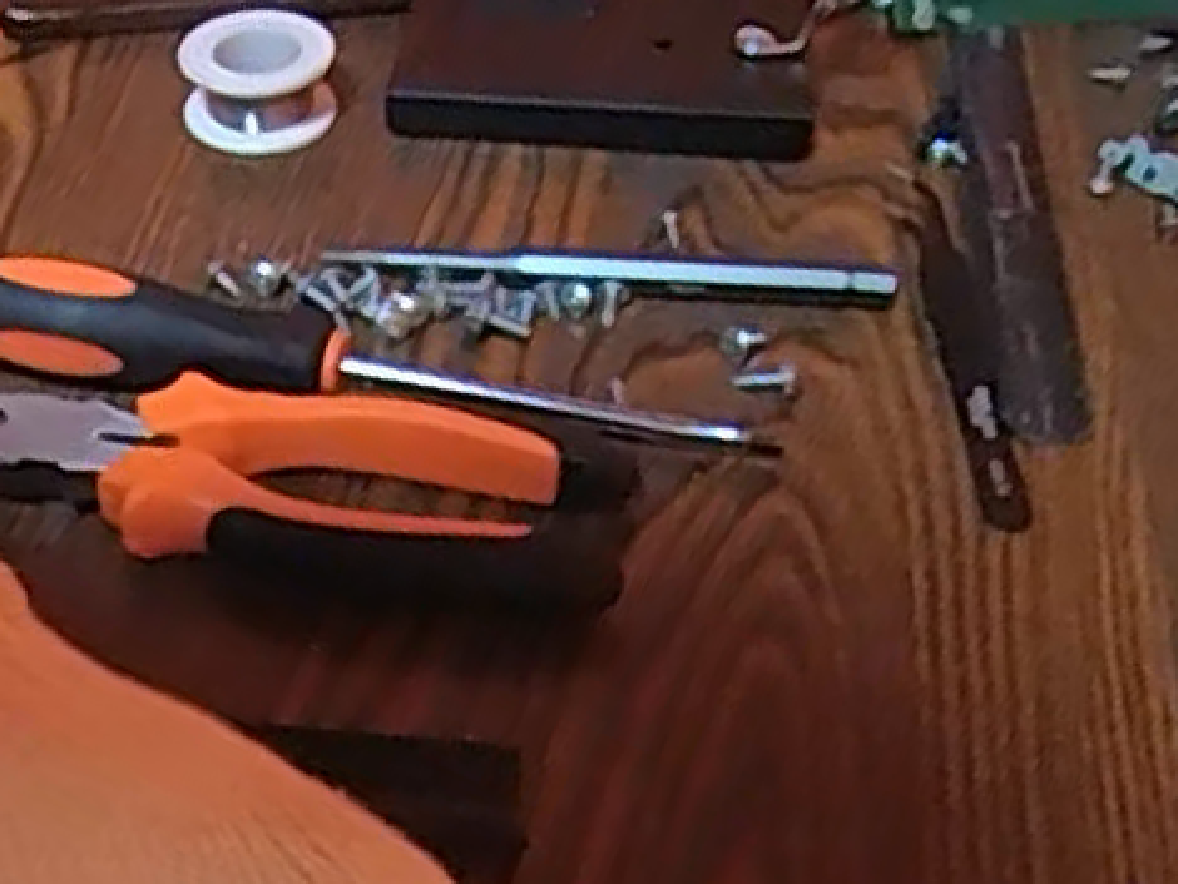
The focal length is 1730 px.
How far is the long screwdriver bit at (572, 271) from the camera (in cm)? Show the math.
Opposite edges: (321, 256), (898, 289)
Actual size ≈ 14.3 cm
Size in the image = √((898 − 321)² + (289 − 256)²) = 578 px
Distance = focal length × actual size / size in the image = 1730 × 14.3 / 578 = 42.8 cm
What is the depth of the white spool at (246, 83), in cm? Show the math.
Opposite edges: (175, 61), (335, 61)
Actual size ≈ 4.6 cm
Size in the image = 335 − 175 = 160 px
Distance = focal length × actual size / size in the image = 1730 × 4.6 / 160 = 49.7 cm
